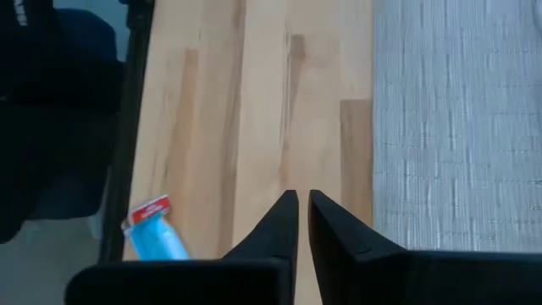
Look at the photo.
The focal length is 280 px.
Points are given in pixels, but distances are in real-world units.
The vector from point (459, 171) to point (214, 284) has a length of 231 mm.
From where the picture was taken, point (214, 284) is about 37 mm away.
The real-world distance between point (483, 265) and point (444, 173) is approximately 206 mm.
